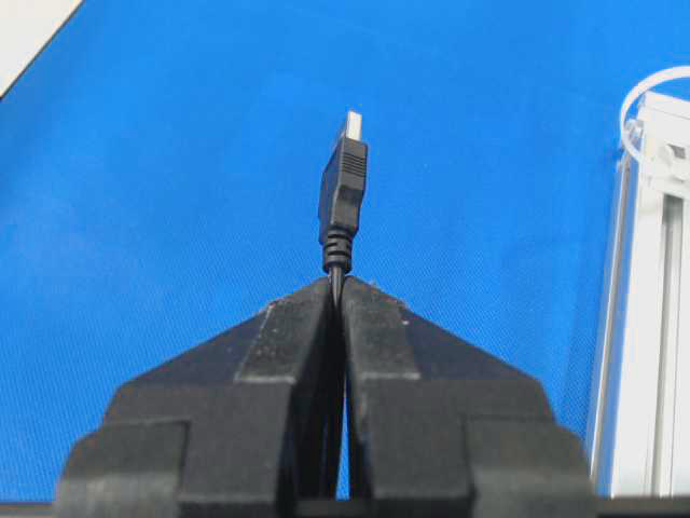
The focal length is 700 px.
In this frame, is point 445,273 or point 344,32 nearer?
point 445,273

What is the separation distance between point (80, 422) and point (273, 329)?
0.150 m

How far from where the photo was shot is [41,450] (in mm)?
233

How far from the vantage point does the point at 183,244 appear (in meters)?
0.282

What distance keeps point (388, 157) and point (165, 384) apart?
0.779ft

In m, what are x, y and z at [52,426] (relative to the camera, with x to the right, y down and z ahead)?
(-0.098, 0.054, 0.237)

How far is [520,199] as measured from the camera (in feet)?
1.015

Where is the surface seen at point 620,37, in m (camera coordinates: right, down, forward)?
(0.151, -0.125, 0.377)

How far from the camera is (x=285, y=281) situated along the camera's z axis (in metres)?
0.277

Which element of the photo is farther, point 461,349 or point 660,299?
point 660,299

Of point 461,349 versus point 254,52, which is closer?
point 461,349

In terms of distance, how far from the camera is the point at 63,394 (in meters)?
0.244

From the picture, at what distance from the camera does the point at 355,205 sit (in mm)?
145

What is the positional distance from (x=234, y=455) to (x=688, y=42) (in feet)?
1.274

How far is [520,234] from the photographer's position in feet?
0.980

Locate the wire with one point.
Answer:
[343, 199]

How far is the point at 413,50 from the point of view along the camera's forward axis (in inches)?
14.11

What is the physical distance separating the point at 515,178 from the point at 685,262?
8.3 cm
